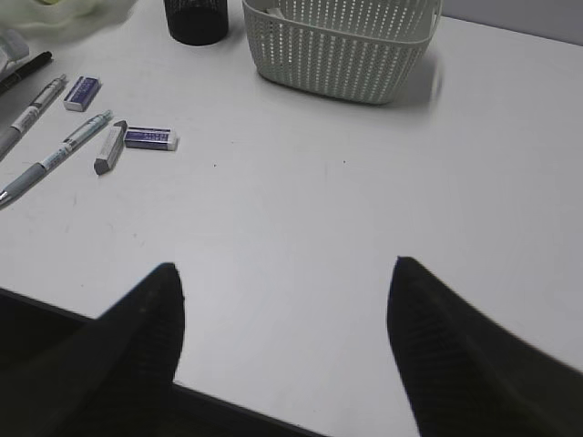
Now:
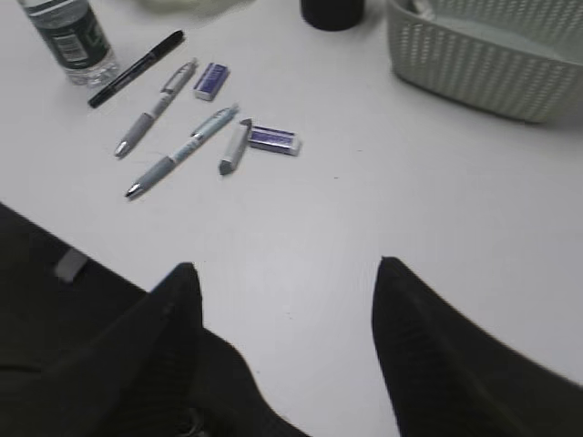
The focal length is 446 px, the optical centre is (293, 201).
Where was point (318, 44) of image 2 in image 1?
[188, 56]
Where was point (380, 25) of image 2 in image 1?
[244, 37]
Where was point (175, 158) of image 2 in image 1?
[46, 164]
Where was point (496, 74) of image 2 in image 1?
[341, 62]
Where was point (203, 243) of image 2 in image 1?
[82, 239]
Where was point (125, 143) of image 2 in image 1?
out of view
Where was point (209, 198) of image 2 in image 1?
[87, 197]
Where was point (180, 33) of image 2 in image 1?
[48, 54]
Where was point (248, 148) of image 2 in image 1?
[124, 148]
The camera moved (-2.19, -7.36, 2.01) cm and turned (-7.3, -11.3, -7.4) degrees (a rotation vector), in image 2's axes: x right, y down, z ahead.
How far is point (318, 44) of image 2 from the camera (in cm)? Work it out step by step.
Same point in image 1: (188, 56)
Lens distortion: small
With the camera's turn undone = (188, 56) rotated by (7.3, 11.3, 7.4) degrees = (298, -13)
Disparity in y = -13 - 44 = -57 px
Pixels from centre = -13 - 201 = -214 px
Depth = (focal length * move down - pixels from centre * move ahead) / disparity = (446 * (-7.36) - (-214) * 2.01) / (-57) = (-3282.56 - (-430.14)) / (-57) = -2852.42 / (-57) = 50.0 cm
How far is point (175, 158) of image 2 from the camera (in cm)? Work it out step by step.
Same point in image 1: (46, 164)
Lens distortion: small
With the camera's turn undone = (46, 164) rotated by (7.3, 11.3, 7.4) degrees = (156, 87)
Disparity in y = 87 - 158 = -71 px
Pixels from centre = 87 - 201 = -114 px
Depth = (focal length * move down - pixels from centre * move ahead) / disparity = (446 * (-7.36) - (-114) * 2.01) / (-71) = (-3282.56 - (-229.14)) / (-71) = -3053.42 / (-71) = 43.0 cm
